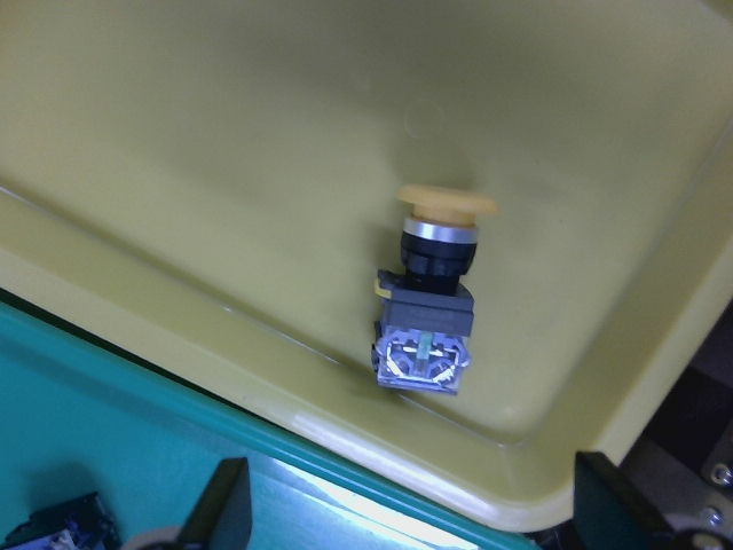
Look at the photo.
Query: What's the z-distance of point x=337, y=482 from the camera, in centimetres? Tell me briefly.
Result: Along the camera's viewing axis, point x=337, y=482 is 21.6 centimetres out.
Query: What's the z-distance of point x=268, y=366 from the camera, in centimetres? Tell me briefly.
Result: Along the camera's viewing axis, point x=268, y=366 is 21.1 centimetres out.
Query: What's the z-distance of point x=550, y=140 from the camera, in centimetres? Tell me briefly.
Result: Along the camera's viewing axis, point x=550, y=140 is 21.9 centimetres out.
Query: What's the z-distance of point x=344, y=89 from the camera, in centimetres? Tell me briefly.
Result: Along the camera's viewing axis, point x=344, y=89 is 21.3 centimetres out.
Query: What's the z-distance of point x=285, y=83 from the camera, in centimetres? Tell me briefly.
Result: Along the camera's viewing axis, point x=285, y=83 is 21.2 centimetres out.
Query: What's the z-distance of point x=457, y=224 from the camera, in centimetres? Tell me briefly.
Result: Along the camera's viewing axis, point x=457, y=224 is 19.9 centimetres out.
